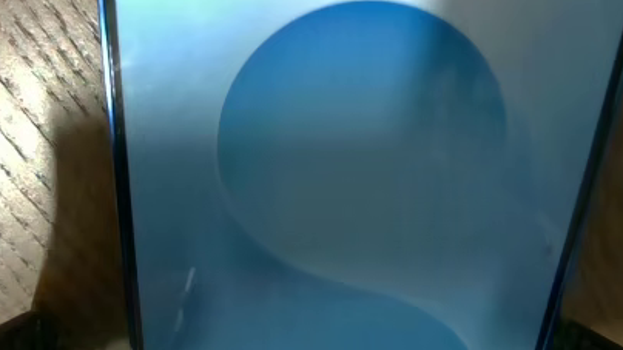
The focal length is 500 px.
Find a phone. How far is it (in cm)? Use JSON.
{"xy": [367, 36], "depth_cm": 7.6}
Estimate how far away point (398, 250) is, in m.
0.089
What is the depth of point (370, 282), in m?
0.091
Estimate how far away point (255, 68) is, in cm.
7.7
